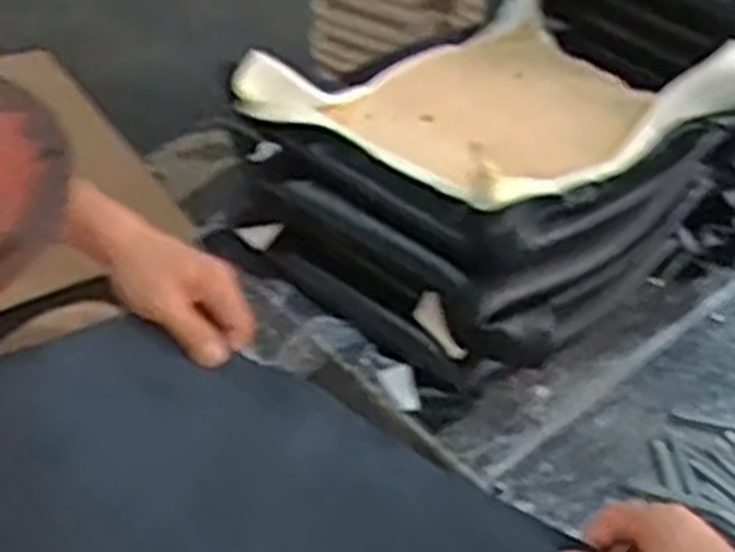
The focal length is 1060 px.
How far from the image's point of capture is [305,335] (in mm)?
1326

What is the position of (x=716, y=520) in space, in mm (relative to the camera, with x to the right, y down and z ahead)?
(378, 264, 1127)

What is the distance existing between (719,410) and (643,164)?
12.25 inches

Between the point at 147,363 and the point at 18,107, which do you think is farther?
the point at 147,363

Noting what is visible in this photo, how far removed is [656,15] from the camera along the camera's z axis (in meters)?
1.367

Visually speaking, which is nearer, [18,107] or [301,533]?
[18,107]

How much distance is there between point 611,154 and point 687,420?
0.333 meters

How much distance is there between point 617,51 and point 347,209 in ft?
1.483

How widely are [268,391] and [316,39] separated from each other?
6.415 ft

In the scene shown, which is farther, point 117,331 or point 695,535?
point 117,331

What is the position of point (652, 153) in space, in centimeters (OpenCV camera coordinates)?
(34.8, -14.9, 126.3)

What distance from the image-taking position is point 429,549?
2.111 feet

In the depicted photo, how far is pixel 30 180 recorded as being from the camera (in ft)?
1.079

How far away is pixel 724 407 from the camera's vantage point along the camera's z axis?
125.8 cm

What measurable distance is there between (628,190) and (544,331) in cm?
21.6

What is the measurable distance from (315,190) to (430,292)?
0.686 feet

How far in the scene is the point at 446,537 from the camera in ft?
2.161

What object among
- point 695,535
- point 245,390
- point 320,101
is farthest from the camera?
point 320,101

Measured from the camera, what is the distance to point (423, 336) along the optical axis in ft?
4.084

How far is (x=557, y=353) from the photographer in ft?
4.186

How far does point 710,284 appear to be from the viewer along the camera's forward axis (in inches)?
54.67

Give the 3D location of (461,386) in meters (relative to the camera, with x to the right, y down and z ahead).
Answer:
(0.110, 0.128, 1.229)

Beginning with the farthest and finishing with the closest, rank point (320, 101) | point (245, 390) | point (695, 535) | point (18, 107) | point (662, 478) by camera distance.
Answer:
point (320, 101) > point (662, 478) > point (245, 390) > point (695, 535) > point (18, 107)
